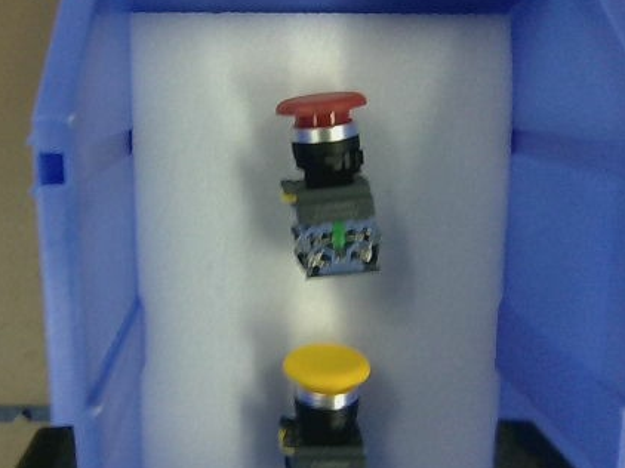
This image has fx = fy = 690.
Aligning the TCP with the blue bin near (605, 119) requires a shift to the right.
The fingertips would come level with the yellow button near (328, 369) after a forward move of 15 cm.
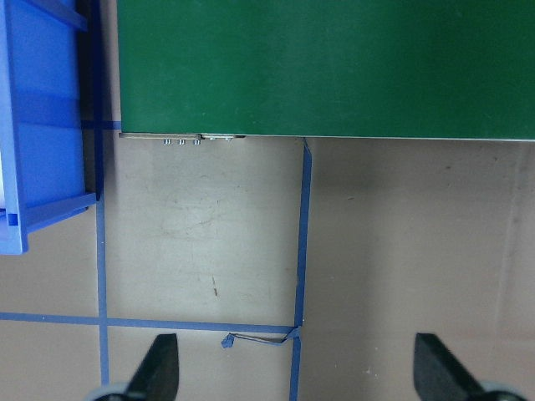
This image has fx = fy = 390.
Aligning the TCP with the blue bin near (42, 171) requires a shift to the left.
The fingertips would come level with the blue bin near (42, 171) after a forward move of 21 cm.
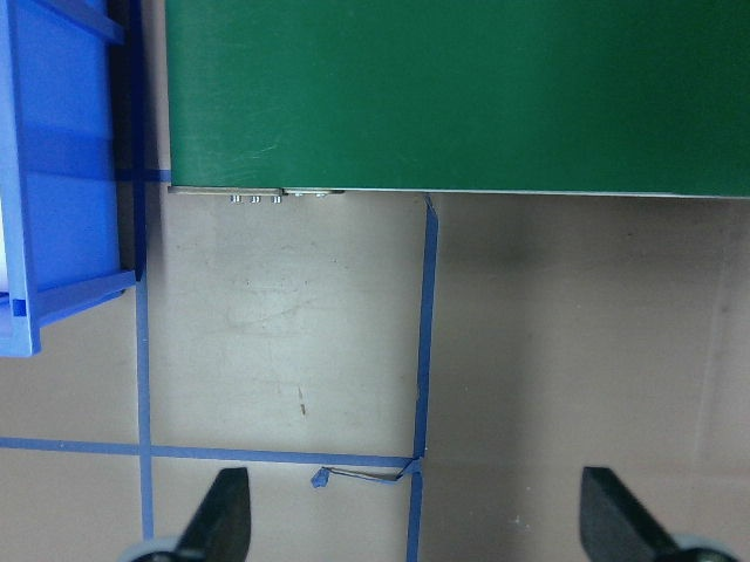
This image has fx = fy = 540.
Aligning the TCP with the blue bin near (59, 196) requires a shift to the left.
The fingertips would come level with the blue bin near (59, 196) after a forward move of 21 cm.
